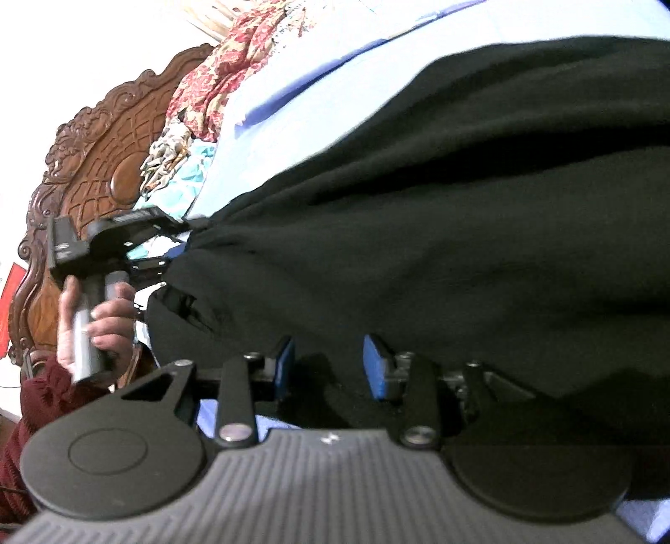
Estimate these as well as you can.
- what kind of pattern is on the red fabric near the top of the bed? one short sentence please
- it has a light floral-looking print on a red background.
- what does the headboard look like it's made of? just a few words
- carved brown wood
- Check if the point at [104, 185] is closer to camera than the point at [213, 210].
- No.
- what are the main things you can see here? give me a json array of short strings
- ["black cloth", "bed with light blue sheet", "headboard", "red floral fabric", "hand holding a gripper", "gripper jaws with blue pads"]
